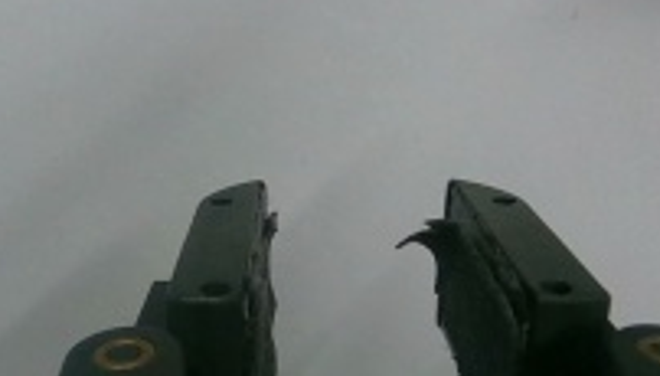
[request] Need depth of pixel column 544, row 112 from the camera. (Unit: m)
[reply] roughly 0.173 metres
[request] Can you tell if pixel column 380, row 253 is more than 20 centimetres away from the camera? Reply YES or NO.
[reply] NO
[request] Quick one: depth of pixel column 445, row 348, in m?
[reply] roughly 0.150 metres
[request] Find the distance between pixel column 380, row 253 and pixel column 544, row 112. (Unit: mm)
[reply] roughly 54 millimetres
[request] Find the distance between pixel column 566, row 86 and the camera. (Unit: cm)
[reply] roughly 17.6 centimetres
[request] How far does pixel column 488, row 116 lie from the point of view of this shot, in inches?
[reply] roughly 6.7 inches
